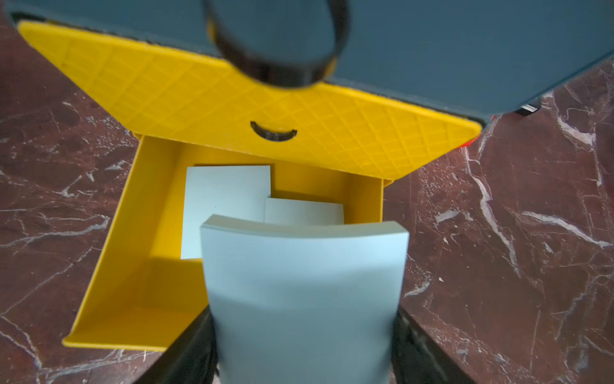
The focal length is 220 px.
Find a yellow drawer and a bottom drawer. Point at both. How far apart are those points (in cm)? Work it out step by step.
Yellow drawer: pixel (176, 95), depth: about 10.0 cm
Bottom drawer: pixel (145, 295), depth: about 18.1 cm
Offset across the image: about 14.3 cm
Depth offset = 18.1 - 10.0 = 8.1 cm
Distance = sqrt(offset across the image^2 + depth offset^2) = sqrt(14.3^2 + 8.1^2) = 16.4 cm
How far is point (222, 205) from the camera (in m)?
0.194
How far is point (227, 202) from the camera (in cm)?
19.6
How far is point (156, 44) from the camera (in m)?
0.078
